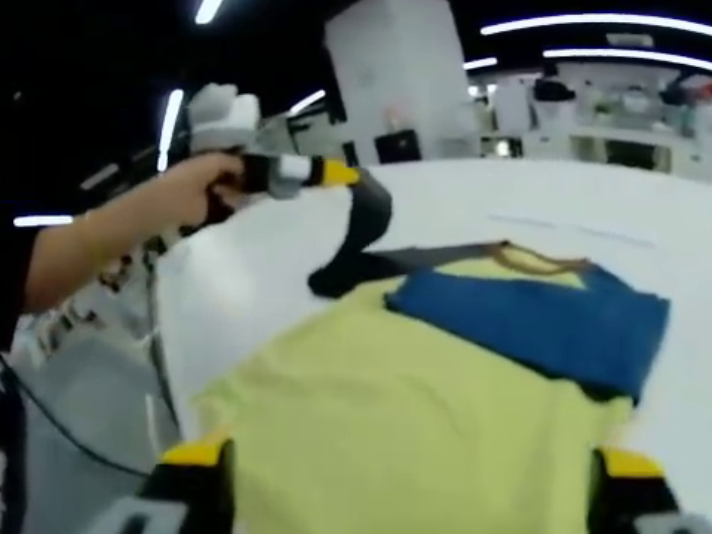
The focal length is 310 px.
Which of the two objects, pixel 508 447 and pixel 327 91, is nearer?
pixel 508 447

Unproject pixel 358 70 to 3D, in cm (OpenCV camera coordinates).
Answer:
(-6.1, -207.2, 280.9)

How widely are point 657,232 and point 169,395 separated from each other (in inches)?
29.76

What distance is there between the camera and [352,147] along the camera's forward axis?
11.181 ft

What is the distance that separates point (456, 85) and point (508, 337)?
3410 mm

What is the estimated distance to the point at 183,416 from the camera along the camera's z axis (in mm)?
285

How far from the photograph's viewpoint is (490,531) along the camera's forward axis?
112 millimetres

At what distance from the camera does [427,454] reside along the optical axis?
17.5 centimetres

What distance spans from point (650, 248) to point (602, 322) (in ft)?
0.73

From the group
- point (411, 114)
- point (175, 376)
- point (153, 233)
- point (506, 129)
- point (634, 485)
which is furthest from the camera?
point (411, 114)

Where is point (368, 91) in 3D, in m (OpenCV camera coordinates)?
(0.061, -1.825, 2.860)

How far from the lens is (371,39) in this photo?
2.51m

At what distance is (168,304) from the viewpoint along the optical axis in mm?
655

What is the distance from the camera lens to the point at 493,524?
0.12 meters

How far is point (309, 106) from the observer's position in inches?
203.81

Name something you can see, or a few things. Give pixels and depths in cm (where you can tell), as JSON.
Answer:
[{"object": "black sleeve", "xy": [349, 252]}, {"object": "blue sleeve", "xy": [534, 316], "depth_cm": 25.4}]

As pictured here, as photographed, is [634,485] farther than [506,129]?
No

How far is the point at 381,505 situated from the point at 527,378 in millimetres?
143
